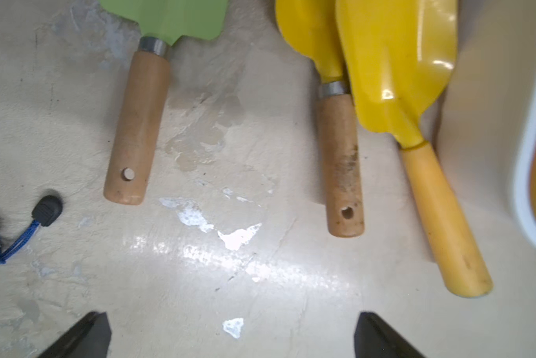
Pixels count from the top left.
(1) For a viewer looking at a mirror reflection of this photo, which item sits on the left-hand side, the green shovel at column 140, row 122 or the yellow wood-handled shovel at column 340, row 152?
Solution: the yellow wood-handled shovel
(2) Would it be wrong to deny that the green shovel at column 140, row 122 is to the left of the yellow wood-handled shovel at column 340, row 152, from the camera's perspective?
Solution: yes
